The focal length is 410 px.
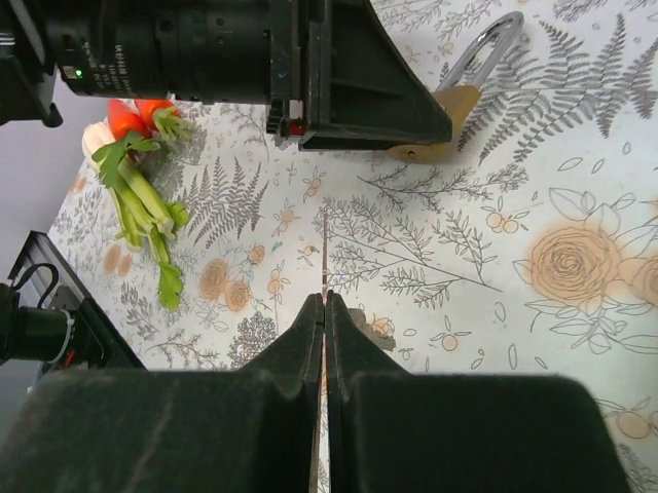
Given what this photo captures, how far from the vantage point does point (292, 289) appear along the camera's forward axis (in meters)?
0.317

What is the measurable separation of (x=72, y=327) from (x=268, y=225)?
1.044 ft

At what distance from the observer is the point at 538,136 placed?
23.8 cm

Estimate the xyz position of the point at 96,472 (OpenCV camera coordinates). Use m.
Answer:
(-0.017, 0.017, 0.030)

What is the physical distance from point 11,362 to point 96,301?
0.245 meters

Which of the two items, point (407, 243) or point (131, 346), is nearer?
point (407, 243)

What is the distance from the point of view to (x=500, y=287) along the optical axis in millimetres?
226

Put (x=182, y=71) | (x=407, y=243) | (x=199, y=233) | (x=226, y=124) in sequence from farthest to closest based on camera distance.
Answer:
(x=226, y=124), (x=199, y=233), (x=407, y=243), (x=182, y=71)

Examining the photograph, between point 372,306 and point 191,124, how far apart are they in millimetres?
347

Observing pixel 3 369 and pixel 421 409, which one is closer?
pixel 421 409

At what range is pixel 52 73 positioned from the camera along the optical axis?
0.210 meters

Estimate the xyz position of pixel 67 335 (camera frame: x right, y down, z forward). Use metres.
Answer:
(-0.318, 0.102, 0.485)

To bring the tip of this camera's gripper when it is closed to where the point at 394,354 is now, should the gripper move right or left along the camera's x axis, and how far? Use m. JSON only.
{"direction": "right", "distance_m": 0.042}

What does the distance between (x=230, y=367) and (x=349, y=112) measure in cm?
22.7

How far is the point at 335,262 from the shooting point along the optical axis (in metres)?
0.299

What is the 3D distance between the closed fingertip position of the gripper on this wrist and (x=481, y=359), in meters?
0.118

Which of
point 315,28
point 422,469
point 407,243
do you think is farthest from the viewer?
point 407,243

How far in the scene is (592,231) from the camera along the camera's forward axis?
207 mm

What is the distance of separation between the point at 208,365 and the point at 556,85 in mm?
330

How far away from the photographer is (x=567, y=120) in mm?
231

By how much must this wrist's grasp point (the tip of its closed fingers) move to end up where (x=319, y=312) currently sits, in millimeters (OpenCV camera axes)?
(-2, 0, -26)

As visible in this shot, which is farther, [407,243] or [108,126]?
[108,126]

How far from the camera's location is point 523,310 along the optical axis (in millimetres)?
215

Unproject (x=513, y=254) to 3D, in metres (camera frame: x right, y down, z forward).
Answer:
(0.104, 0.002, 0.227)

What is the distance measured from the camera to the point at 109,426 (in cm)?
3.2

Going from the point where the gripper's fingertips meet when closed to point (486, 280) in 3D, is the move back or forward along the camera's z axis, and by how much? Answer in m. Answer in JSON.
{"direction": "forward", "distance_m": 0.082}

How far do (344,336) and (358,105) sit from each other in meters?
0.145
